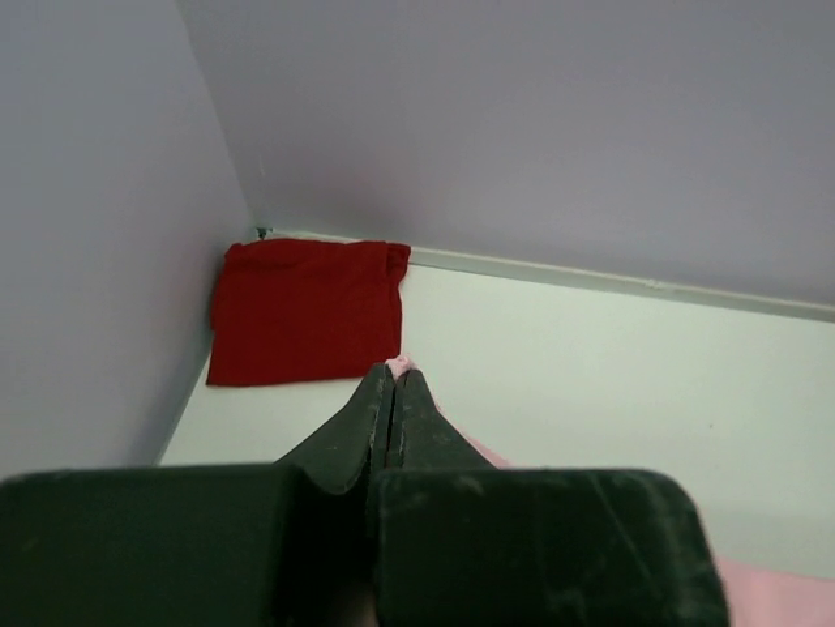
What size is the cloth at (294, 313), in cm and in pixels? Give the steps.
Real size ~ 24.8 cm
Edge pixels: (211, 311), (400, 316)
Apparent size = sqrt((400 - 211)**2 + (316 - 311)**2) = 189 px
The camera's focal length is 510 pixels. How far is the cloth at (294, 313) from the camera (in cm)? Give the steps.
Distance from the camera = focal length * real size / apparent size = 510 * 24.8 / 189 = 66.9 cm
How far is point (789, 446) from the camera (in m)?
0.610
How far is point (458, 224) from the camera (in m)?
0.733
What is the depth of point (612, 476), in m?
0.034
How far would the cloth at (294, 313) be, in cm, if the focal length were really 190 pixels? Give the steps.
Distance from the camera = focal length * real size / apparent size = 190 * 24.8 / 189 = 24.9 cm
